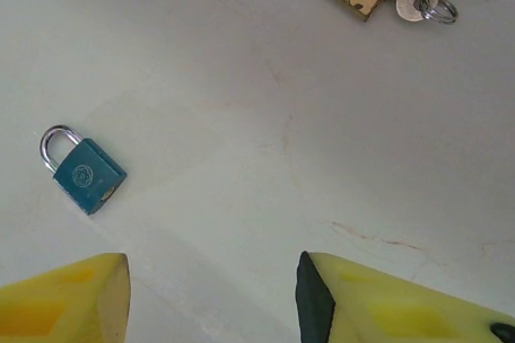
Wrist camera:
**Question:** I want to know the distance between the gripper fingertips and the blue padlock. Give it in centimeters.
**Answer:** 11.2

